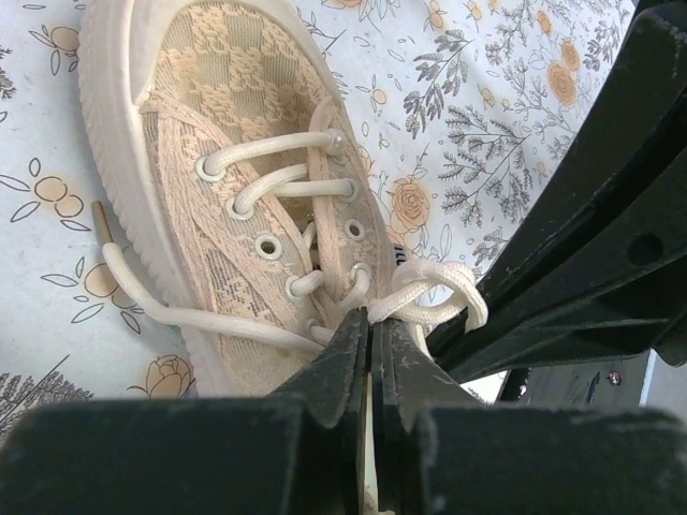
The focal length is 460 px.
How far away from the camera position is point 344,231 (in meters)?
0.166

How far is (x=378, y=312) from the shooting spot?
130 mm

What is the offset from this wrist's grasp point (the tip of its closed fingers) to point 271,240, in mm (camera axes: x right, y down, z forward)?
(-34, -26, 1)

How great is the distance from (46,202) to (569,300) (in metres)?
0.177

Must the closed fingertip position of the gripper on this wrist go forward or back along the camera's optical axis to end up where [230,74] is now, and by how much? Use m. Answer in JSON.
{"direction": "forward", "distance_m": 0.026}

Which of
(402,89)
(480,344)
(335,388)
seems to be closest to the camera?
(335,388)

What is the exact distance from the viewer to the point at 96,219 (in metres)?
0.179

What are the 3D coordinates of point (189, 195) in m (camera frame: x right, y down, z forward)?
(-0.047, -0.019, 0.145)

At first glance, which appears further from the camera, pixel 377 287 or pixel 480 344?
pixel 377 287

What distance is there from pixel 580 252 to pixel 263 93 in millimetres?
131

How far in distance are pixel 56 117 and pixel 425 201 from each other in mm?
179

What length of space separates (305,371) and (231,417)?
0.199 ft

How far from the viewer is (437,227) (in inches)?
10.59

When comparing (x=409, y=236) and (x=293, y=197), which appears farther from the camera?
(x=409, y=236)

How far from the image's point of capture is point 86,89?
0.163 m

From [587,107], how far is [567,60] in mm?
45

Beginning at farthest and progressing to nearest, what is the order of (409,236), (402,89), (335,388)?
(402,89)
(409,236)
(335,388)

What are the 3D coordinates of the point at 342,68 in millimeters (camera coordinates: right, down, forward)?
(0, -105, 256)

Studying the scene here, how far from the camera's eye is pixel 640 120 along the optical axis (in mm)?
106

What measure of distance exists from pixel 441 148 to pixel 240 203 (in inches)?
6.82

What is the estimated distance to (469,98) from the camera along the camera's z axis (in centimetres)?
30.9

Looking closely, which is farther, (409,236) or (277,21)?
(409,236)

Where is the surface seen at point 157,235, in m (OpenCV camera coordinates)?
(-0.057, -0.007, 0.148)

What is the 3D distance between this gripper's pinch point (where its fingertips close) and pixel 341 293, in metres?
0.017

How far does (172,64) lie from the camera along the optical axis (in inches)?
6.09

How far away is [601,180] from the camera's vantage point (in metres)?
0.115

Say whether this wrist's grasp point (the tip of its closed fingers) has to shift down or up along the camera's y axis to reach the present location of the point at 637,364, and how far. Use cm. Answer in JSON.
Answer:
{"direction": "down", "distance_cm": 6.5}
